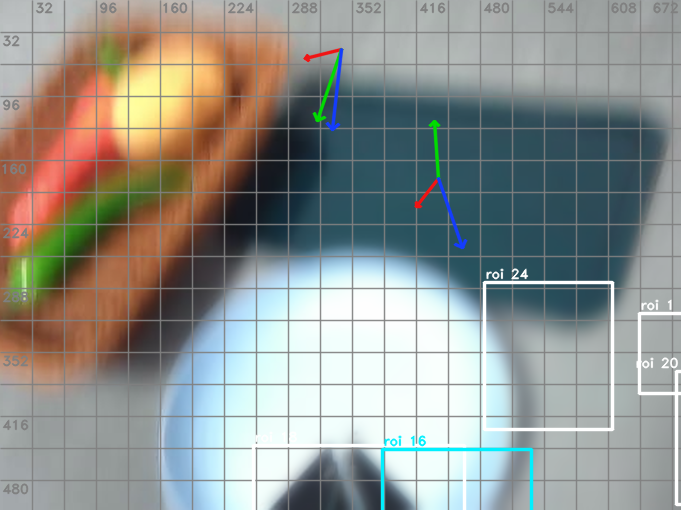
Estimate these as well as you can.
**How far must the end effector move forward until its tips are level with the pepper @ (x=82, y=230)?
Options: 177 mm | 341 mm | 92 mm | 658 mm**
341 mm

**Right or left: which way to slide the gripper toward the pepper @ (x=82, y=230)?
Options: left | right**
left

